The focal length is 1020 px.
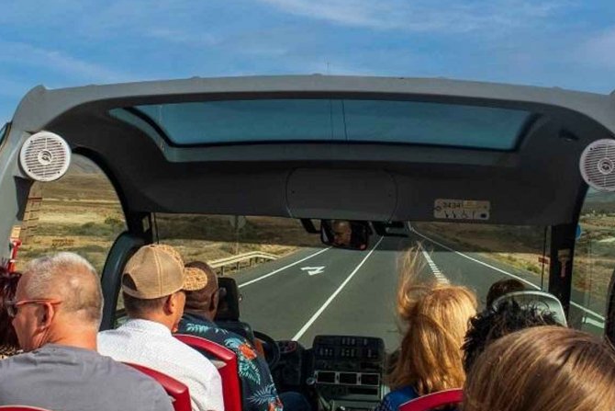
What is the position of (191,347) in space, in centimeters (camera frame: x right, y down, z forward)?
(-47, 56, 411)

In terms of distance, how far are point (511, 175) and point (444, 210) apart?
1.62ft

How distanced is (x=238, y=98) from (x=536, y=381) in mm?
2984

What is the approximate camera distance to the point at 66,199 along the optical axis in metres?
5.76

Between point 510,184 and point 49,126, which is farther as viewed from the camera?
point 510,184

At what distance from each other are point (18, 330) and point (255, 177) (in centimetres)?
381

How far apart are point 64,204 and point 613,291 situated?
305cm

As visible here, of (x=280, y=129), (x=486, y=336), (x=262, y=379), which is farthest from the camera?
(x=280, y=129)

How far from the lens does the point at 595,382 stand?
1845mm

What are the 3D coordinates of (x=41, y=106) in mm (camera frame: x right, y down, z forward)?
(-1240, -462, 4698)

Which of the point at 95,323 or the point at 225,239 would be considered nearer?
the point at 95,323

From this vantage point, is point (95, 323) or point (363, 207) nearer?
point (95, 323)

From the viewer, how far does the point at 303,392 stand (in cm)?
653

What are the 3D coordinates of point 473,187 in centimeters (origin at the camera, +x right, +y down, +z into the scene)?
(110, -13, 691)

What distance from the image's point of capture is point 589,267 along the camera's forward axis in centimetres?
628

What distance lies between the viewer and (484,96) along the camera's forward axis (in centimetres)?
435

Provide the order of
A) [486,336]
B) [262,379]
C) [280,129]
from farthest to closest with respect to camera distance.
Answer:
1. [280,129]
2. [262,379]
3. [486,336]

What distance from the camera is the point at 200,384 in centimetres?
389

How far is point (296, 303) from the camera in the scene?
22.7 ft

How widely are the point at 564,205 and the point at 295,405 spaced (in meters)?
2.47

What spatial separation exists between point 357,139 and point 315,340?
4.33 feet

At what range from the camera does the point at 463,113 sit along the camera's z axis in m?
5.37

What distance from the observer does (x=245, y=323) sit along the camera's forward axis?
6.48 metres
